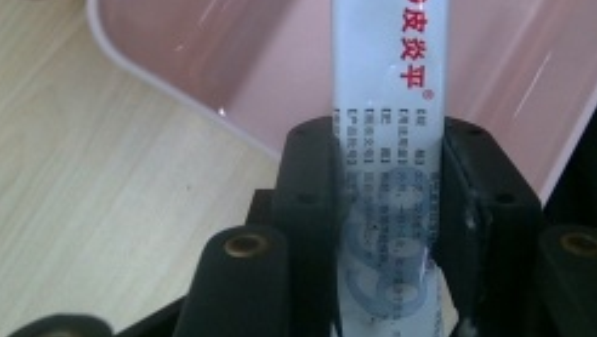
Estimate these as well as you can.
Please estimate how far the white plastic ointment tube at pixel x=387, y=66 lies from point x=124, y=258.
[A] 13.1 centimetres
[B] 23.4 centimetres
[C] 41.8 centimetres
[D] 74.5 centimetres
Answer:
B
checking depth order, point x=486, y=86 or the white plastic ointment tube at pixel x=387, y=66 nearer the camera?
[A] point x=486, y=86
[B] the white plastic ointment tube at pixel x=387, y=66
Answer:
B
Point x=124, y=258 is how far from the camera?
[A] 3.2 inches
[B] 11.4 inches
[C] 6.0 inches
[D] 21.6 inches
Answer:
B
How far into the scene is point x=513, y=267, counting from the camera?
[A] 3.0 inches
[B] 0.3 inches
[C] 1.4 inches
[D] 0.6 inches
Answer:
A
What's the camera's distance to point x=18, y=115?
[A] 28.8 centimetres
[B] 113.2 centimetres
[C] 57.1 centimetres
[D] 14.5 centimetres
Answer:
A
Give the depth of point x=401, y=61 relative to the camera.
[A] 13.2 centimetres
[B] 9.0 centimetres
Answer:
B
